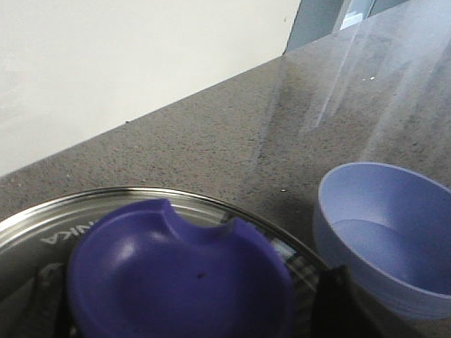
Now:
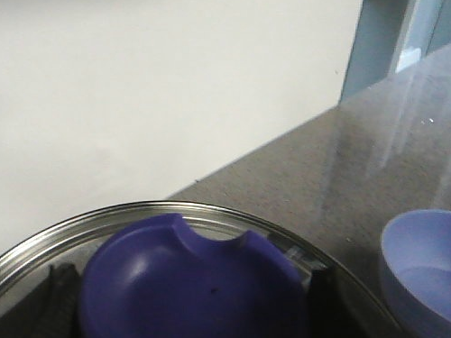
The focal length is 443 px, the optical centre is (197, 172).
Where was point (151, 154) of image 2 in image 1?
[74, 85]
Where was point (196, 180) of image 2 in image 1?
[126, 121]
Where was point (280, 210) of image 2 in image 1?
[216, 158]
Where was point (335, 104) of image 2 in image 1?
[280, 54]
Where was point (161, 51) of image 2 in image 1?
out of view
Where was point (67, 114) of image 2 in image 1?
out of view
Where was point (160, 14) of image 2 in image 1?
out of view
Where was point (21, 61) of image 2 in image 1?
out of view
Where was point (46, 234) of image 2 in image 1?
moved
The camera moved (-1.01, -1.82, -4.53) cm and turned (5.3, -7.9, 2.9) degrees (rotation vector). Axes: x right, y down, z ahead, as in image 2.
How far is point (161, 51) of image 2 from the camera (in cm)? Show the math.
Match in image 1: out of view, so can't triangulate
Depth by eye ~ 43.8 cm
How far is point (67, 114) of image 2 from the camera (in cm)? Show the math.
Match in image 1: out of view, so can't triangulate
Depth by eye ~ 38.5 cm
